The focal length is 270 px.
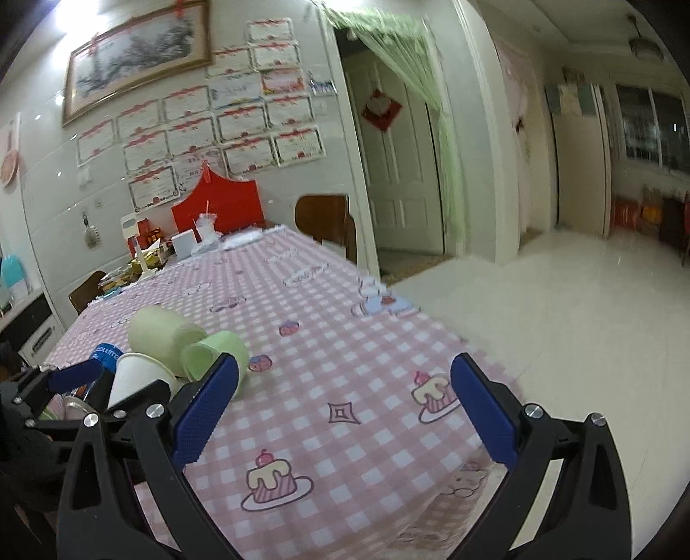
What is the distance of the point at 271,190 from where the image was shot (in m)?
1.343

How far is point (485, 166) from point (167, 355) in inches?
84.46

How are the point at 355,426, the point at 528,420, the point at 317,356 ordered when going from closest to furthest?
the point at 528,420 < the point at 355,426 < the point at 317,356

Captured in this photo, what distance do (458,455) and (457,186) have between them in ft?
7.036

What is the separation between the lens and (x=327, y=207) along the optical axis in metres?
0.908

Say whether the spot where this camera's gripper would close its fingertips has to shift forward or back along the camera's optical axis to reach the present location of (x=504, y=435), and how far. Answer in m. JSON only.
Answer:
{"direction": "back", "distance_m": 0.066}

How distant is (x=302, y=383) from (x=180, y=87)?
1540mm

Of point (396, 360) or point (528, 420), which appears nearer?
point (528, 420)

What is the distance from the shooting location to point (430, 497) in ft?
0.390

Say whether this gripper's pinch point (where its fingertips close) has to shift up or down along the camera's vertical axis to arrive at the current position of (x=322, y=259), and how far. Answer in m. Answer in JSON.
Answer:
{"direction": "up", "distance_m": 0.080}

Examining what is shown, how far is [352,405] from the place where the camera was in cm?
20.3

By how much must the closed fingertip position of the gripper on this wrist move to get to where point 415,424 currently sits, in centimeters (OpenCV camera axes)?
(5.3, 7.0, 4.4)

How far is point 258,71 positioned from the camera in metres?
1.067

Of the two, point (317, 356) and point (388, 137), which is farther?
point (388, 137)

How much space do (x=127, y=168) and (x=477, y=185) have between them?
234.8 centimetres

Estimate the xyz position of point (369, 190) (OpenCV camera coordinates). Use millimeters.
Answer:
(249, -878, 2453)

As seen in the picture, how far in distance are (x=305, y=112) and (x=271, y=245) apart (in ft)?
3.329

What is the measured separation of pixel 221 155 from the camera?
1159 mm

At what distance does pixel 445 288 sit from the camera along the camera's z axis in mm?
1784

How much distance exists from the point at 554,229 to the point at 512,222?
1.360 meters

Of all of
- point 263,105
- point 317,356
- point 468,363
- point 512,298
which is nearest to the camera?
point 468,363

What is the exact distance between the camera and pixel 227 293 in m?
0.467

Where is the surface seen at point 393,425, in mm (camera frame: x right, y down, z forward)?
(37, 108, 177)

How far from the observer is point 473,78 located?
134.9cm

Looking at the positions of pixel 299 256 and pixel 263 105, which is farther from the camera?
pixel 263 105

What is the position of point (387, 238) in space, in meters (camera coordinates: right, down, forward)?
(0.429, -0.423, 2.577)

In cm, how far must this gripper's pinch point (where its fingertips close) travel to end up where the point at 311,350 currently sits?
15.8
